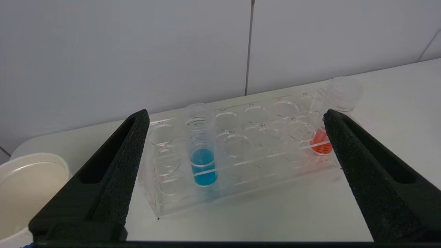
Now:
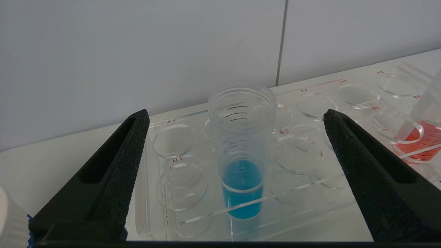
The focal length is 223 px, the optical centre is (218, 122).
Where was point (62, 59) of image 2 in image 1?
[81, 72]
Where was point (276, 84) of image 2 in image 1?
[245, 94]
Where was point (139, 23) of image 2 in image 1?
[140, 49]
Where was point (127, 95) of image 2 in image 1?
[128, 99]
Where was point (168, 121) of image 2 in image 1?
[159, 122]
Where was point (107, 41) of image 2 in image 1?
[116, 60]
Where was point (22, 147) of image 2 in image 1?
[43, 135]
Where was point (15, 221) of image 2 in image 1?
[67, 178]
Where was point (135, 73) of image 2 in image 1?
[135, 83]
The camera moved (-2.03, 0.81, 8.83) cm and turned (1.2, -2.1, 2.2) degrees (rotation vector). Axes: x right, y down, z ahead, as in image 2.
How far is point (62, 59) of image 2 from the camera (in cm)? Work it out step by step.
Same point in image 1: (81, 72)
Lens distortion: small
With the camera's turn undone = (81, 72) rotated by (-1.2, 2.1, -2.2) degrees = (91, 83)
Parallax in x = 91 − 62 = 29 px
Pixels from centre = 91 − 218 = -127 px
Depth = (focal length × move right − pixels from centre × move ahead) ÷ parallax = (223 × (-2.03) − (-127) × 8.83) ÷ 29 = (-452.69 − (-1121.41)) ÷ 29 = 668.72 ÷ 29 = 23.1 cm
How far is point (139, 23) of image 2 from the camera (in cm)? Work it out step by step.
Same point in image 1: (140, 49)
Lens distortion: small
With the camera's turn undone = (140, 49) rotated by (-1.2, 2.1, -2.2) degrees = (147, 58)
Parallax in y = 58 − 23 = 35 px
Pixels from centre = 58 − 122 = -64 px
Depth = (focal length × move down − pixels from centre × move ahead) ÷ parallax = (223 × 0.81 − (-64) × 8.83) ÷ 35 = (180.63 − (-565.12)) ÷ 35 = 745.75 ÷ 35 = 21.3 cm
